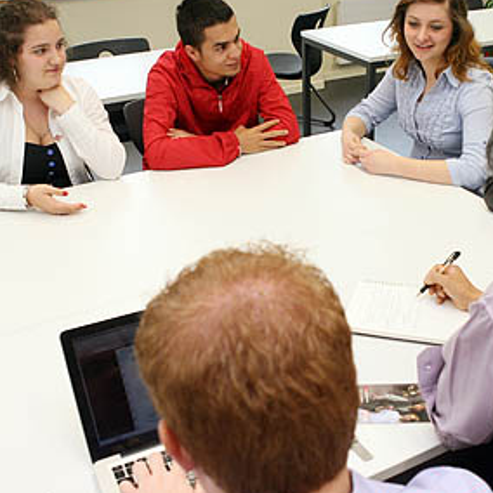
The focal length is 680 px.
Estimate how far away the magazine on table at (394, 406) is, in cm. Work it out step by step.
Endpoints: (360, 407), (426, 408)
Actual size ≈ 9.9 cm
Size in pixels = √((426 − 360)² + (408 − 407)²) = 66 px
Depth = focal length × actual size / size in pixels = 680 × 9.9 / 66 = 102.0 cm
